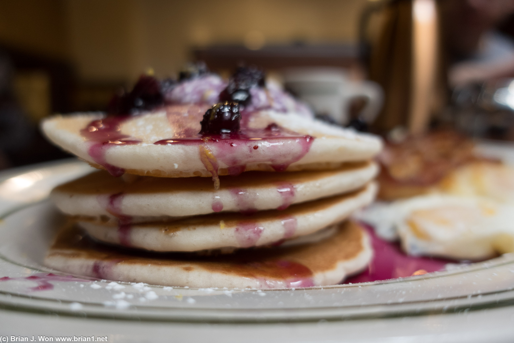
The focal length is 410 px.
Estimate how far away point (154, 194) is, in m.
0.156
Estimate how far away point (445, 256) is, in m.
0.210
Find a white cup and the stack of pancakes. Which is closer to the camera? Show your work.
White cup: at (333, 92), depth ≈ 36.1 cm
Stack of pancakes: at (217, 207), depth ≈ 15.4 cm
Depths: 15.4 < 36.1
Answer: stack of pancakes
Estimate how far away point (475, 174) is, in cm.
28.3
